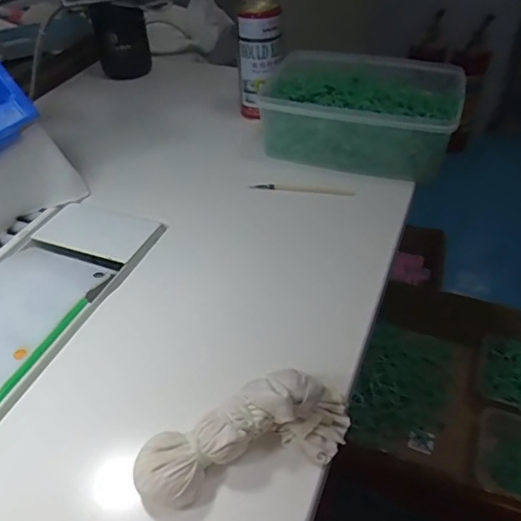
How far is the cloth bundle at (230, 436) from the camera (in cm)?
38.0
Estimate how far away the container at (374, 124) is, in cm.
70.3
